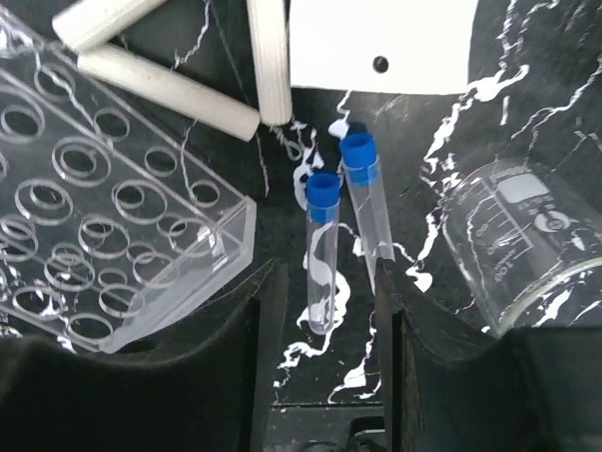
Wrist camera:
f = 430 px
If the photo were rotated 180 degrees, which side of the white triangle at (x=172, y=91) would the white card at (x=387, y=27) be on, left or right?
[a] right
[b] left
[b]
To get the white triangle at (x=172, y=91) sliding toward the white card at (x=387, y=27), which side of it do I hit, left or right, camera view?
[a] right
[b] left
[b]
